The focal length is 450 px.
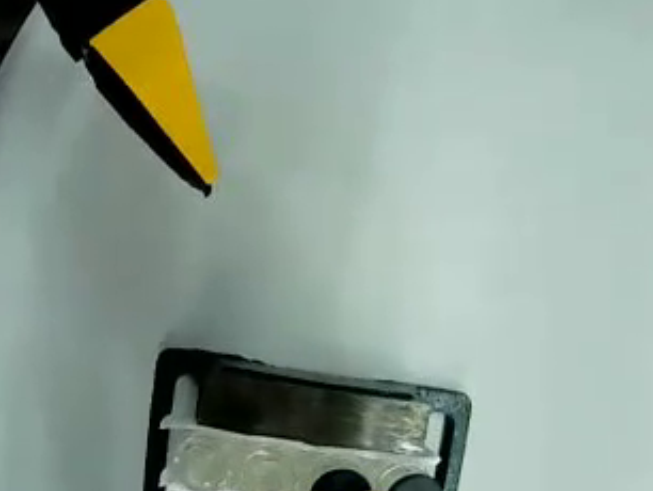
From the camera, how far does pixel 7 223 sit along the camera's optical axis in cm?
19.5

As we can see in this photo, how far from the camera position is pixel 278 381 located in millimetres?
147

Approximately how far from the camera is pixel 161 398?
0.18 metres

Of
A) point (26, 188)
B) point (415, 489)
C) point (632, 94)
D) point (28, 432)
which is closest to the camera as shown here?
point (415, 489)

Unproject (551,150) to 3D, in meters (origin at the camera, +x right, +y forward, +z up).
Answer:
(0.119, 0.216, 0.052)

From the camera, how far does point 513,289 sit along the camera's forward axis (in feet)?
0.66

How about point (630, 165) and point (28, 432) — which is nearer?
point (28, 432)

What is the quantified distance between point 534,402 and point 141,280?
0.630 ft

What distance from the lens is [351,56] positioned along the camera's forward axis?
22.1 centimetres

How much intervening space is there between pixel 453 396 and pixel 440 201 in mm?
89

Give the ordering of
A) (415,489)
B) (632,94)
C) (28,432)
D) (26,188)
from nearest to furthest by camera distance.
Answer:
(415,489) → (28,432) → (26,188) → (632,94)

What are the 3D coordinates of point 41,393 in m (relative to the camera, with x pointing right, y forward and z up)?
(-0.139, 0.179, -0.070)

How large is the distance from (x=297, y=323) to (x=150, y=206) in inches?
3.46

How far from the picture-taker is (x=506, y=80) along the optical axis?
223 mm

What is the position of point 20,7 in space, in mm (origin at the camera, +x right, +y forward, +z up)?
(-212, 227, 168)

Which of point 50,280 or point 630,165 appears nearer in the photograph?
point 50,280

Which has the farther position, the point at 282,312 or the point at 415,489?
the point at 282,312

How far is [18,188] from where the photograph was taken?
19.9 centimetres

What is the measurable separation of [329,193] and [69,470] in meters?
0.18

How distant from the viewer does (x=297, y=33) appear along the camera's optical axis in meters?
0.22

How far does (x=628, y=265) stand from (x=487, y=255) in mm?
88

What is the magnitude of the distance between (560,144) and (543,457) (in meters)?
0.16

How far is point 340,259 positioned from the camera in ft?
0.65
